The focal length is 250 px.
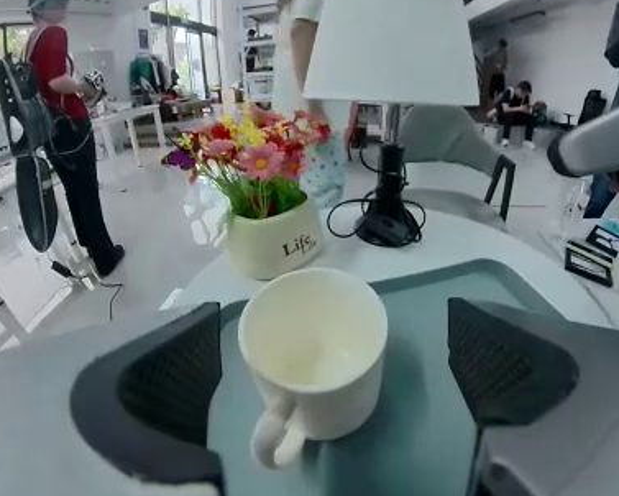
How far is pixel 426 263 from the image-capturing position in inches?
11.96

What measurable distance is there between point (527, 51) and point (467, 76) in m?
5.918

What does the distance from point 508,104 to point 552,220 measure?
8.699 feet

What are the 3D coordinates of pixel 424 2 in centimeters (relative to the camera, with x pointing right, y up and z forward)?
(9.9, 20.8, 13.2)

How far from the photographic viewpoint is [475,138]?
0.803m

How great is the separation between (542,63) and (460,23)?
5693 millimetres

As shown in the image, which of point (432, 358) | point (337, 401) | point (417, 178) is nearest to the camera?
point (337, 401)

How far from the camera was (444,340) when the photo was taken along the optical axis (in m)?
0.215

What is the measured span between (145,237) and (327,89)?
176.2 cm

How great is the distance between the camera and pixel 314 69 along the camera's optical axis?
21.2cm

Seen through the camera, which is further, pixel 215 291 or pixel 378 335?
pixel 215 291

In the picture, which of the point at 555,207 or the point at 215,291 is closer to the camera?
the point at 215,291

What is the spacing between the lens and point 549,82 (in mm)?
2640

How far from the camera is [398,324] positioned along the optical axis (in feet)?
0.778

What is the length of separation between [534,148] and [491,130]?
2.548 ft

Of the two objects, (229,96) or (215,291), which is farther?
(229,96)

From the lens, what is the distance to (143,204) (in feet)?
6.336

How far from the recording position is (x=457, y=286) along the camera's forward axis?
263 mm

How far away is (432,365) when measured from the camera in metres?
0.199

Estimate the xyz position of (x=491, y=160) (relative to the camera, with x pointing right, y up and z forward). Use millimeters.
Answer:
(703, 305, 762)

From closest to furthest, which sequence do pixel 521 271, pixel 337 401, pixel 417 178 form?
pixel 337 401 → pixel 521 271 → pixel 417 178

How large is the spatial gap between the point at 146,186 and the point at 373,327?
2751 mm

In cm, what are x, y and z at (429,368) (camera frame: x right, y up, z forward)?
(9.8, -10.8, 19.7)
